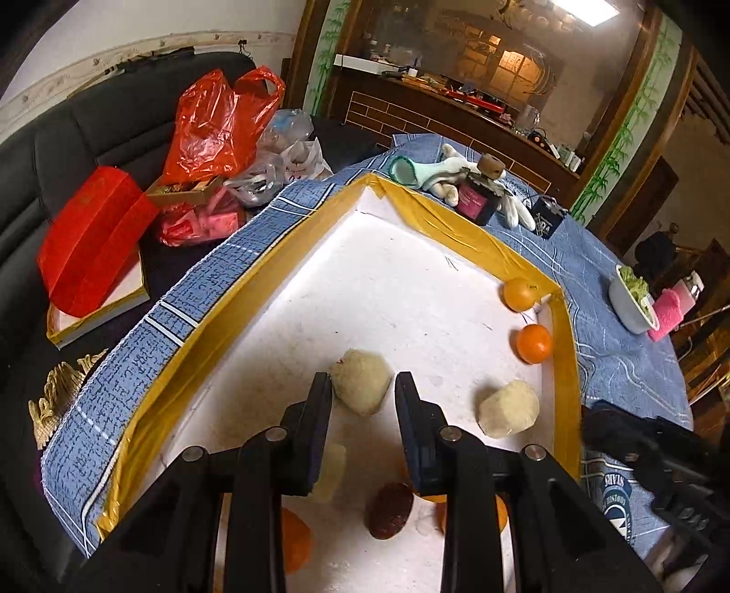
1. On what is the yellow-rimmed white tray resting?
The tray is resting on a surface covered with blue patterned cloth.
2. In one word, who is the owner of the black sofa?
The photo does not show who owns it, so I cannot tell.
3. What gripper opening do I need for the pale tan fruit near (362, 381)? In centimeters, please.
Around 2.9 cm across.
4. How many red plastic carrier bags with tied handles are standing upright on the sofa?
One bag.
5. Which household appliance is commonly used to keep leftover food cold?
A refrigerator.
